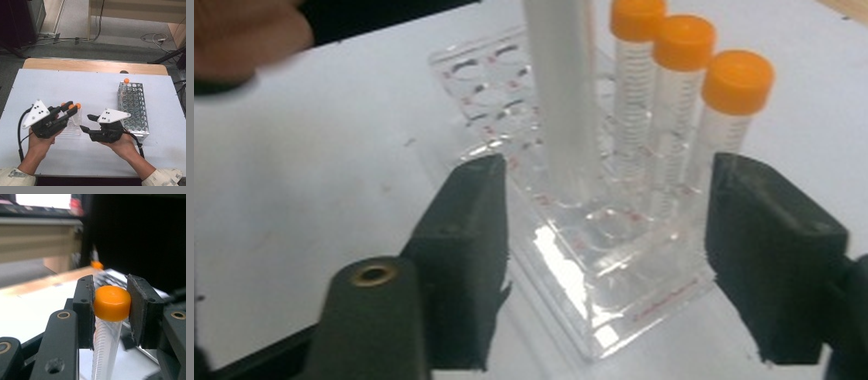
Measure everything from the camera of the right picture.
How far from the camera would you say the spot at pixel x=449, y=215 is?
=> 8.3 cm
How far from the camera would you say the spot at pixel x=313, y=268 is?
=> 25.6 cm
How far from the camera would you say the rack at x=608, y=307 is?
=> 18.1 cm
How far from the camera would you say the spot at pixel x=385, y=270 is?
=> 7.5 cm
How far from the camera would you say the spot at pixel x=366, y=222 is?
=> 27.4 cm
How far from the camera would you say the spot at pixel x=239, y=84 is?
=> 14.4 cm
